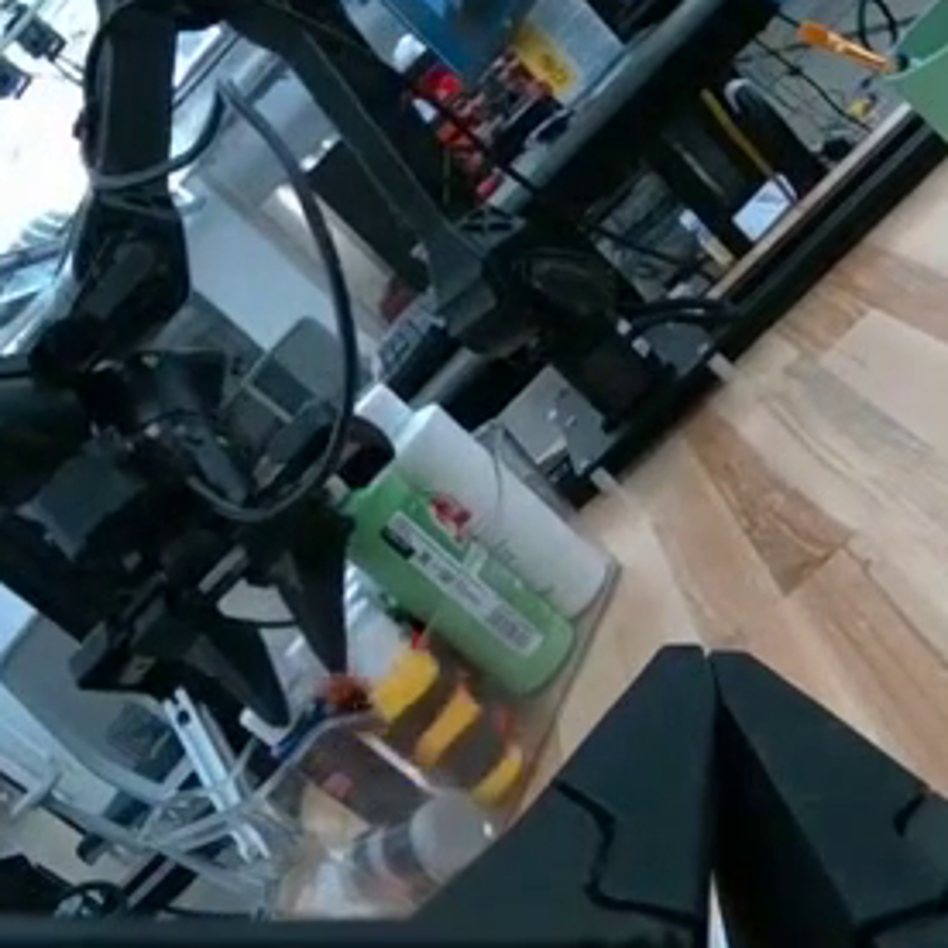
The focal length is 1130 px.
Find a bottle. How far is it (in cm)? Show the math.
Position in the image: (434, 568)
Opposite edges: (361, 491), (548, 678)
Size in the image = √((548 − 361)² + (678 − 491)²) = 264 px
Real size ≈ 13.8 cm
Distance = focal length × real size ÷ size in the image = 1130 × 13.8 ÷ 264 = 59.1 cm
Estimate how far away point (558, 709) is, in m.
0.57
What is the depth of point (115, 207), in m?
0.56
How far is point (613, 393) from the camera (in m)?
0.75
